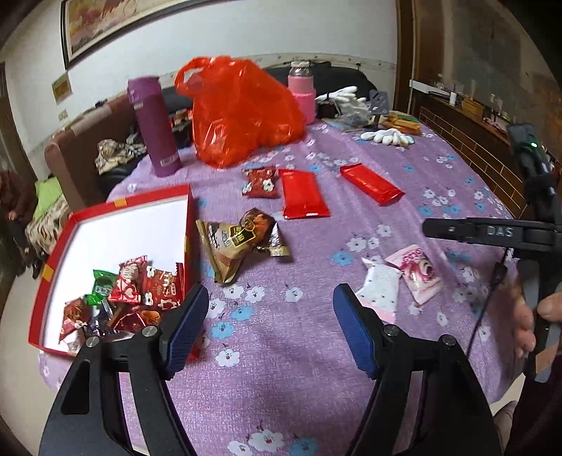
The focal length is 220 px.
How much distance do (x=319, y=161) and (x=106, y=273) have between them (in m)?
0.385

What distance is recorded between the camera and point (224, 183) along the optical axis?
355 millimetres

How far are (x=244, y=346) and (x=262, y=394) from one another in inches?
1.94

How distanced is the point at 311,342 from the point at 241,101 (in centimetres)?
39.5

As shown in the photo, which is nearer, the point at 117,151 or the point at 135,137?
the point at 117,151

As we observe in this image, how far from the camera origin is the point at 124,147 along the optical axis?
1.154 m

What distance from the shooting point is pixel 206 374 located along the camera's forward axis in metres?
0.156

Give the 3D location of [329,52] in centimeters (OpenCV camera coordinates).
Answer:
(47.3, -143.5, 126.6)

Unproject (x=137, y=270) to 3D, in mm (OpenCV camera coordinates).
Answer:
(-154, 46, 215)

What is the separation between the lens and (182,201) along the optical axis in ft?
1.091

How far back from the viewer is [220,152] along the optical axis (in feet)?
1.267

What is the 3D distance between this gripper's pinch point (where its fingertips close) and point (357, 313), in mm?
60

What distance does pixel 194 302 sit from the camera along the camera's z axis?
0.316 feet

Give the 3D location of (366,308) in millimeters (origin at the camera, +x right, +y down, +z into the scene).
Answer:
(43, 35, 86)

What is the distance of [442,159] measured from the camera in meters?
0.391

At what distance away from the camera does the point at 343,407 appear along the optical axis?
0.412ft

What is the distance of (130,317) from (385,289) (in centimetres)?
25.4

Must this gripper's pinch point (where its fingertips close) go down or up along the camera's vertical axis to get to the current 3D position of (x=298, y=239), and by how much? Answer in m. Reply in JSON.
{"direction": "up", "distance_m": 0.024}

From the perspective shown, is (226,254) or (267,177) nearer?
(226,254)

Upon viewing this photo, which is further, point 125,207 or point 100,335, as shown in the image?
point 125,207

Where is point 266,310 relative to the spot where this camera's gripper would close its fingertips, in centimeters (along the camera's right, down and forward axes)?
(-0.4, 4.3, 7.1)

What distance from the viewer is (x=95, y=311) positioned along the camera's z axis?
18.4 centimetres

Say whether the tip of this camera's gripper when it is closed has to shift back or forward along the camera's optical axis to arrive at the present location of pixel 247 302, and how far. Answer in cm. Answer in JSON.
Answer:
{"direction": "forward", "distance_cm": 8.0}

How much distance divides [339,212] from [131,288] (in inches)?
11.15

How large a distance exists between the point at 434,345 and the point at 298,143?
458mm

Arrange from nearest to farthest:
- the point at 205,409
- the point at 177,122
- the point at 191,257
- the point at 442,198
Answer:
the point at 205,409 < the point at 191,257 < the point at 442,198 < the point at 177,122

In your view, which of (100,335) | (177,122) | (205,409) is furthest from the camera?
(177,122)
